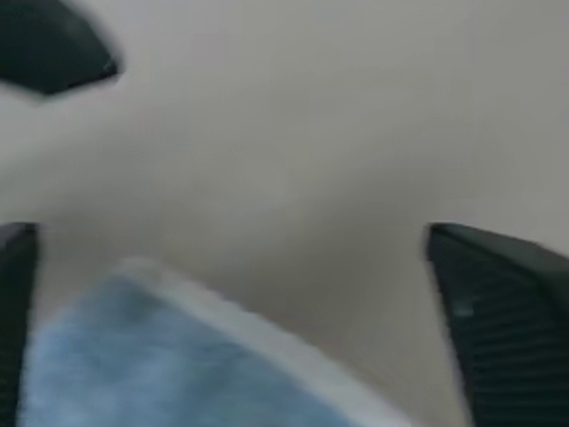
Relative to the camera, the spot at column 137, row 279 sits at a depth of 27.3cm.
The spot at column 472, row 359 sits 9.6cm from the camera.
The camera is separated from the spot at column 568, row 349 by 7.7cm.
